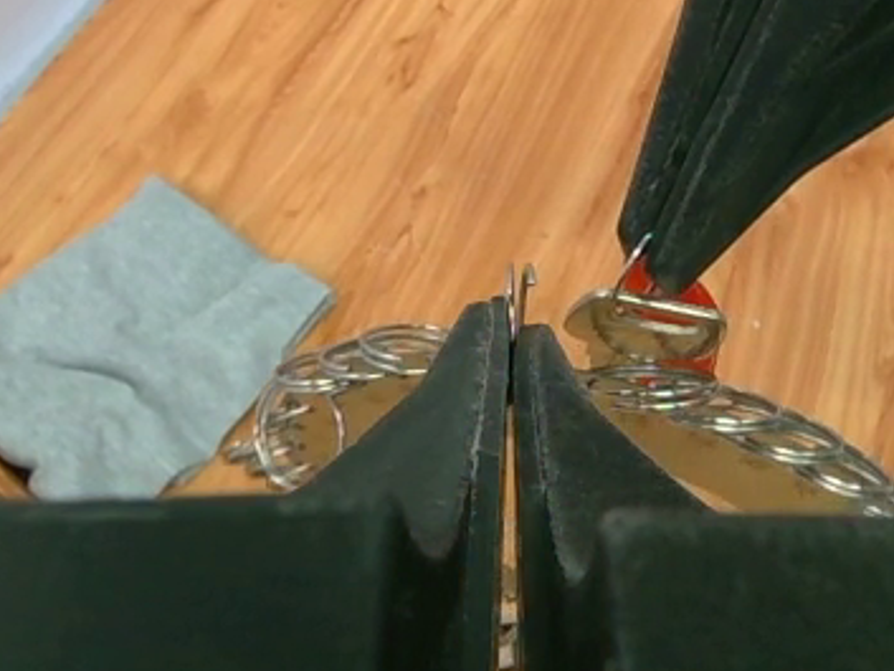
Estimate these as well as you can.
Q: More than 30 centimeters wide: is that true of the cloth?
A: no
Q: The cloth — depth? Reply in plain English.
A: Roughly 55 centimeters.
